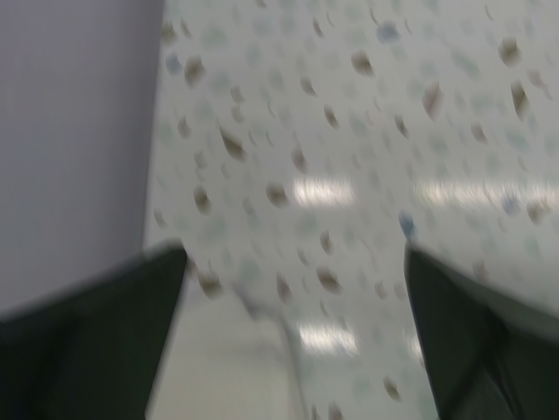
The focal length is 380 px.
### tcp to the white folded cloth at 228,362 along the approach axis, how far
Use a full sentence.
Moving straight along its axis, the tool tip reaches the level of the white folded cloth at 228,362 after 2.3 centimetres.

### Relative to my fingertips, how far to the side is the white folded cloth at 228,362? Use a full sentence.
The TCP must translate sideways to align with the white folded cloth at 228,362, by 6.6 centimetres to the left.

